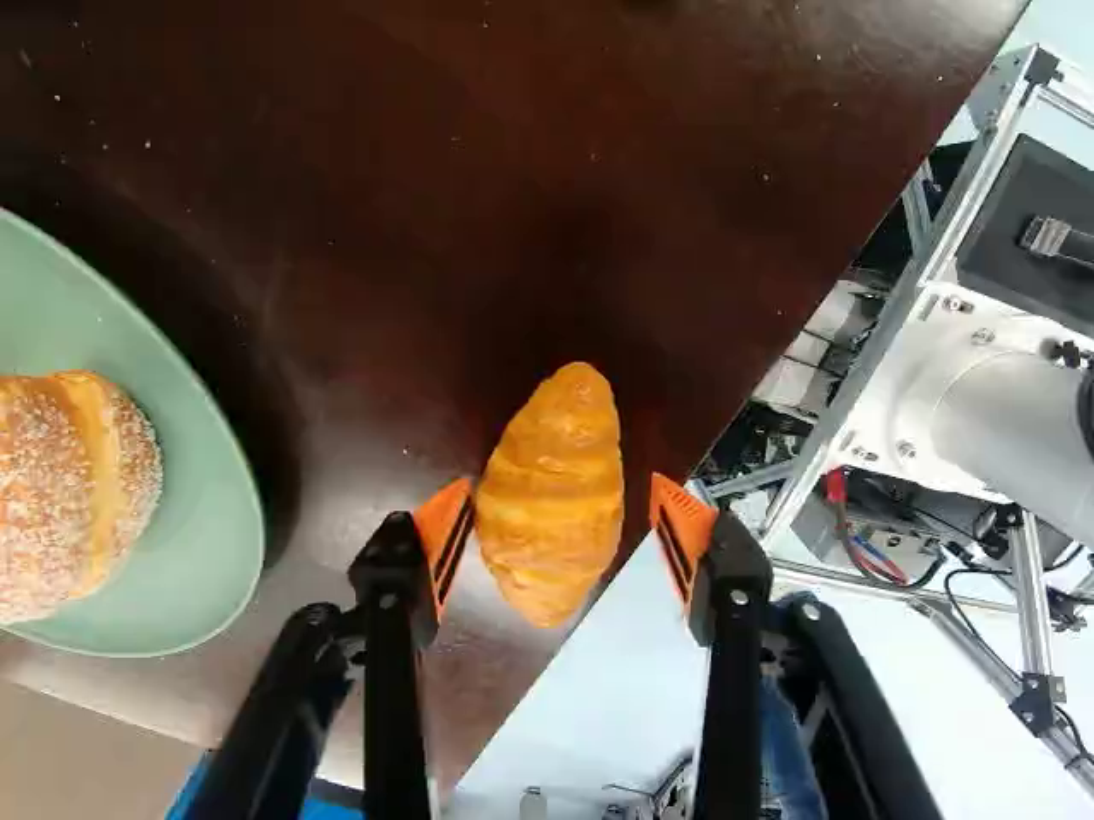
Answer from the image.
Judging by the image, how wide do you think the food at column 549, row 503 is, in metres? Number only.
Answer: 0.060
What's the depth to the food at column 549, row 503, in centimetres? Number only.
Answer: 16.2
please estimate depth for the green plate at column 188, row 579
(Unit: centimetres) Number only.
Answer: 21.8
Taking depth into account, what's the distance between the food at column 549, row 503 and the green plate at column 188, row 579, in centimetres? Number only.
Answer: 21.3
